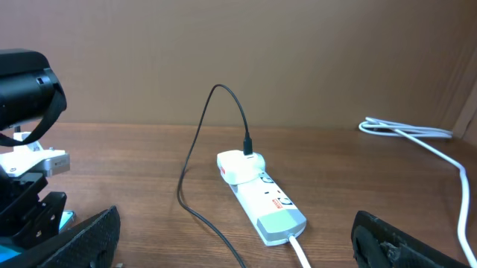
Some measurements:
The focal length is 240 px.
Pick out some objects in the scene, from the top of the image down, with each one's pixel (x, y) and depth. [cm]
1. white power cord: [370, 126], 63.1 cm
2. white power strip: [273, 214], 31.7 cm

